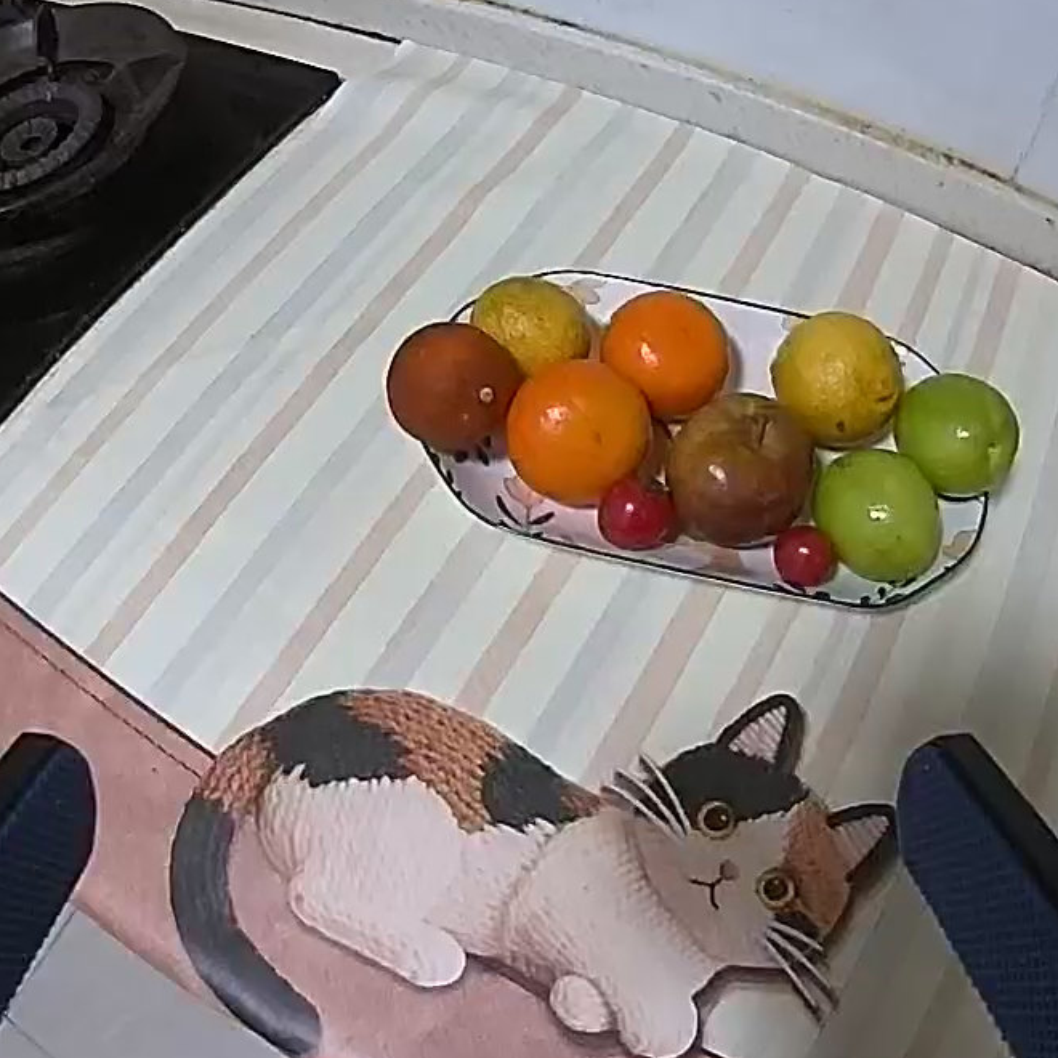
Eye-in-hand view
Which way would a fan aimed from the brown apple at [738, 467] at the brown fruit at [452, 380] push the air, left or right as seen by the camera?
left
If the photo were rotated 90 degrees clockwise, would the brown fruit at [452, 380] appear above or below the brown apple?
above
